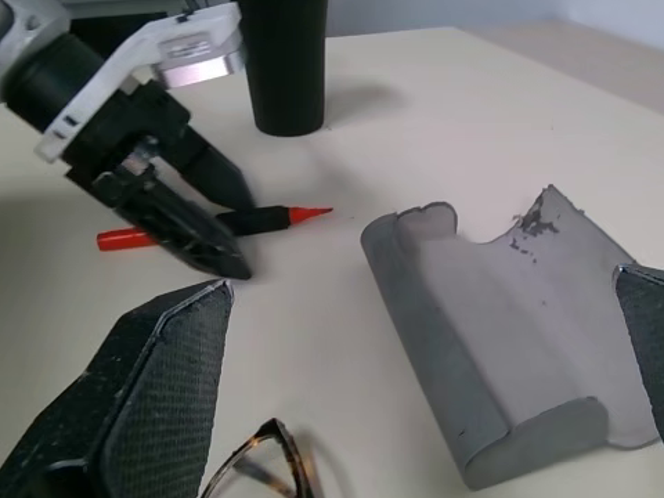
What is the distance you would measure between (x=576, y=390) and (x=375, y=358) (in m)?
0.087

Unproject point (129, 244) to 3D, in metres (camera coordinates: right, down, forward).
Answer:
(-0.115, -0.003, 0.320)

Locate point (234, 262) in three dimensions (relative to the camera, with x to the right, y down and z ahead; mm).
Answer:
(-49, 7, 286)

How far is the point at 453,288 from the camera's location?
11.11 inches

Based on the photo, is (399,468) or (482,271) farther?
(482,271)

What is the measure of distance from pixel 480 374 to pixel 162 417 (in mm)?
149

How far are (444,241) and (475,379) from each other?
12.5 cm

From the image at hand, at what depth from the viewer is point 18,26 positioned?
252 millimetres

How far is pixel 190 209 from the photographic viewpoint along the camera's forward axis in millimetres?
281

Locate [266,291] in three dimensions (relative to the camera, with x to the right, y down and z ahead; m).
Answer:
(-0.033, 0.022, 0.288)

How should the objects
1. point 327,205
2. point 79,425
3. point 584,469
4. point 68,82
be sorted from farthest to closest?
point 327,205 > point 68,82 > point 584,469 > point 79,425

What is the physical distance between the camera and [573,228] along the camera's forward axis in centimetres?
28.3

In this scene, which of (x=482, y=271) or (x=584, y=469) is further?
(x=482, y=271)

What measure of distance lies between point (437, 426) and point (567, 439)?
0.049 meters

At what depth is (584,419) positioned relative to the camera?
184mm

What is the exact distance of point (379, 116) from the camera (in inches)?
19.23

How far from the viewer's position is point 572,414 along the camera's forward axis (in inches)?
7.10

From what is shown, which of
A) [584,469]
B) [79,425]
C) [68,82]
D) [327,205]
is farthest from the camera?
[327,205]

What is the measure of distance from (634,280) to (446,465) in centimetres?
13.1

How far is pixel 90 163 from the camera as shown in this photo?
0.268 metres

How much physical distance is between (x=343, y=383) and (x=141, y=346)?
170 mm

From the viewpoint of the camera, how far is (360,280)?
11.51 inches

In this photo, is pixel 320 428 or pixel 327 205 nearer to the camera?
pixel 320 428
